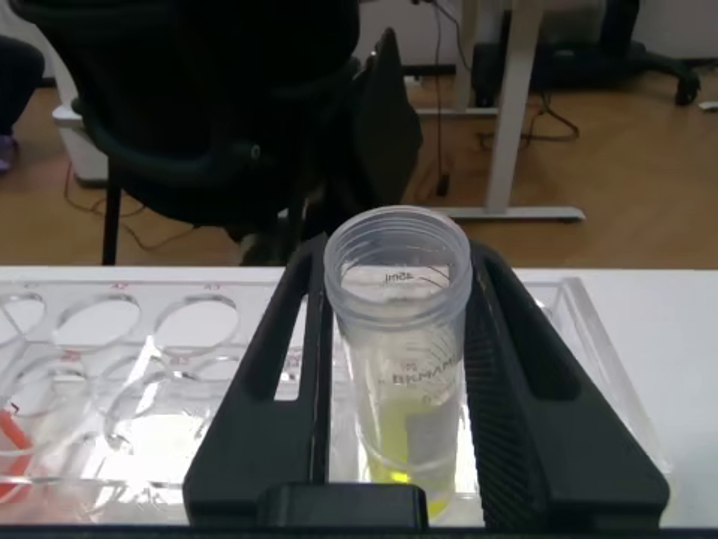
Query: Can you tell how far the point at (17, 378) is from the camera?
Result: ~245 millimetres.
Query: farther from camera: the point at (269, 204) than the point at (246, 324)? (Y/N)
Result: Y.
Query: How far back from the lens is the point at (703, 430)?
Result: ~207 millimetres.
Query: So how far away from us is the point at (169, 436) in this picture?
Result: ~210 millimetres.
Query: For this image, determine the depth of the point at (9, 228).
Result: ~1710 millimetres.
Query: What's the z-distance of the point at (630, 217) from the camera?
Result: ~1645 millimetres.
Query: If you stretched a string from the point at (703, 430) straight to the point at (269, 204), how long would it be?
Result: ~845 millimetres.
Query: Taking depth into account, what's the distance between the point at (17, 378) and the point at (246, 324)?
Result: ~119 millimetres.
